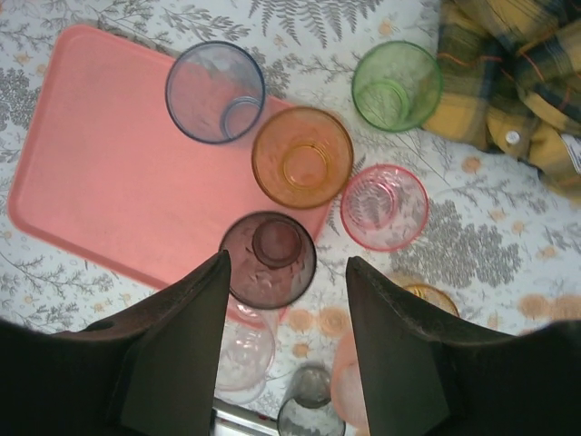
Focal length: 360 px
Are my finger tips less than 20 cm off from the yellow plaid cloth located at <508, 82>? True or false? False
